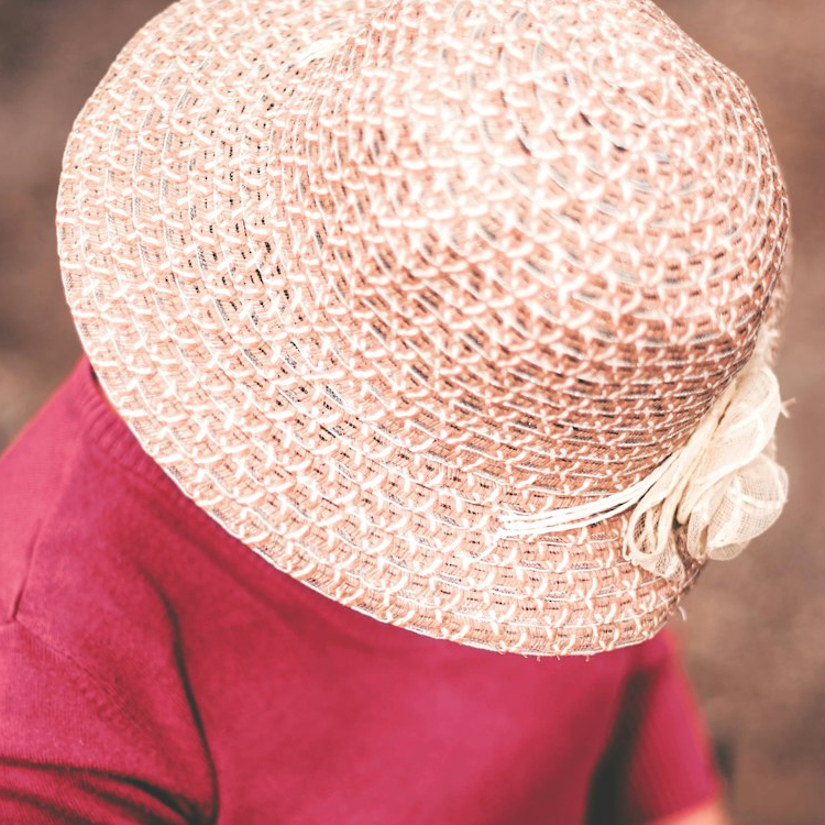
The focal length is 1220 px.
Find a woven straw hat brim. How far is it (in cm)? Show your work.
Location: (283, 337)
Endpoints: (139, 33), (464, 641)
Size in pixels = √((464 - 139)² + (641 - 33)²) = 689 px
Physical size ≈ 29.4 cm
Distance = focal length × physical size / size in pixels = 1220 × 29.4 / 689 = 52.1 cm
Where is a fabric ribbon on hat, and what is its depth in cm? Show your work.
Location: (697, 481)
Endpoints: (505, 531), (783, 414)
Size in pixels = √((783 - 505)² + (531 - 414)²) = 302 px
Physical size ≈ 13.8 cm
Distance = focal length × physical size / size in pixels = 1220 × 13.8 / 302 = 55.7 cm
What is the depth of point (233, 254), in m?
0.517
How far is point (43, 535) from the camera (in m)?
0.535
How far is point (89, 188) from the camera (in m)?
0.540
